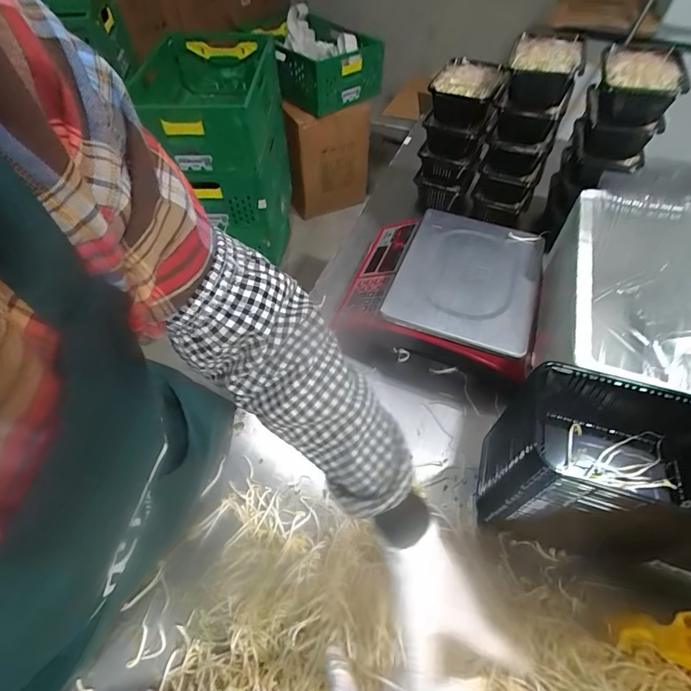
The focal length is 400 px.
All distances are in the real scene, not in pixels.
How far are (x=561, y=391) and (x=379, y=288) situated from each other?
33.8 cm

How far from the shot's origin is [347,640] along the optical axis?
0.402m

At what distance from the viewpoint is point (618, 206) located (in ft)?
1.883

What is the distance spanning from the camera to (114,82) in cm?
20.7

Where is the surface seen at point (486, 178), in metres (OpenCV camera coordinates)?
(0.291, -0.345, 0.832)

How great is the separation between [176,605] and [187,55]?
6.415 feet

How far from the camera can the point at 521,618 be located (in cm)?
45.8

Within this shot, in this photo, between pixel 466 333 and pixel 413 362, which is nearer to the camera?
pixel 466 333

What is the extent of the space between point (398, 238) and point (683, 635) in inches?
26.46

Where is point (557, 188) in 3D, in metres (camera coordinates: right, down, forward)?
(0.463, -0.342, 0.880)

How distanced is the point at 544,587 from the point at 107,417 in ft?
1.682

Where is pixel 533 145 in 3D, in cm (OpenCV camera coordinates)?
(35.0, -37.1, 74.9)

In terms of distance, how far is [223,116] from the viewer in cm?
124.7

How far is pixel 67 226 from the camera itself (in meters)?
0.182

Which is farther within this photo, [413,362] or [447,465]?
[413,362]

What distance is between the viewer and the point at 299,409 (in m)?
0.327

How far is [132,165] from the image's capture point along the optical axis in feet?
0.685

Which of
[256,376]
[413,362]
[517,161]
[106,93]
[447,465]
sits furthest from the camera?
[517,161]

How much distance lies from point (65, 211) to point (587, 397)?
500 millimetres

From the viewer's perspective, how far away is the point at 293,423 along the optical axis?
0.335 metres

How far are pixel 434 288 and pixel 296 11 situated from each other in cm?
227.0

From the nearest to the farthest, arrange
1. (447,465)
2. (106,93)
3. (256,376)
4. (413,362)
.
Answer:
(106,93) → (256,376) → (447,465) → (413,362)

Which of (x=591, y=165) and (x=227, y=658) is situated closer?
(x=227, y=658)
